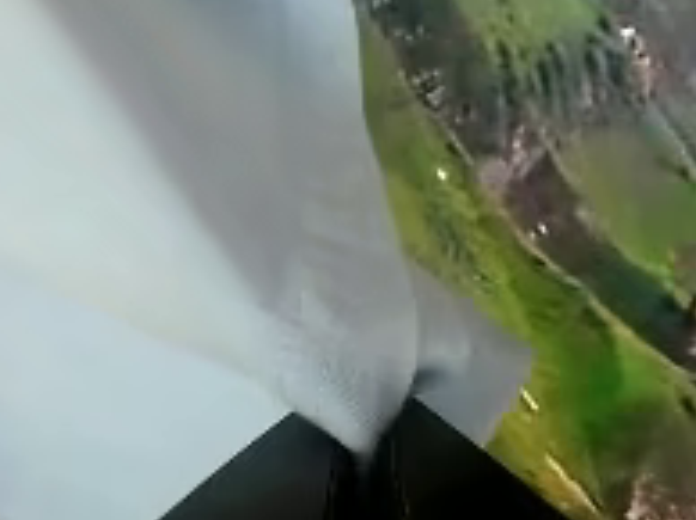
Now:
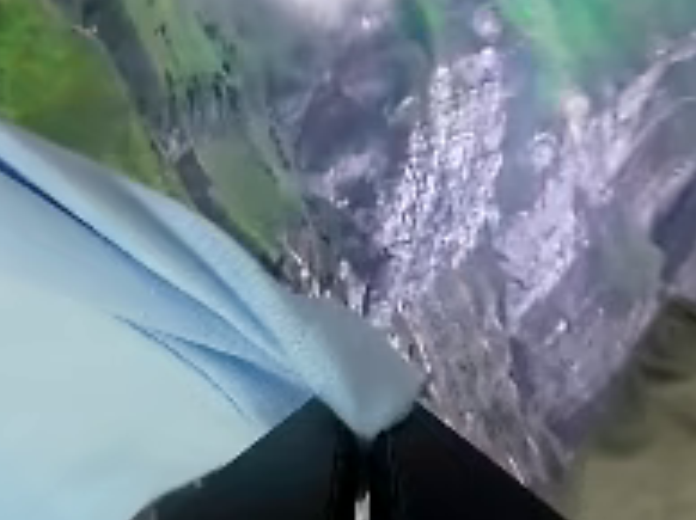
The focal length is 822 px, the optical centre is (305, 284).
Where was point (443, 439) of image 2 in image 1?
on the gripper
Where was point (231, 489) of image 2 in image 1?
on the gripper
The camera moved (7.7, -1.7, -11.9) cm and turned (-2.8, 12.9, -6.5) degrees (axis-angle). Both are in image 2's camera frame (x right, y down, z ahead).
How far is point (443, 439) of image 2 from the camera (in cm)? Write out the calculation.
Same point in image 1: it moves with the camera, so can't triangulate
Depth ≈ 13.3 cm
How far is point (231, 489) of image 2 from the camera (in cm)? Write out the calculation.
Same point in image 1: it moves with the camera, so can't triangulate
Depth ≈ 11.2 cm
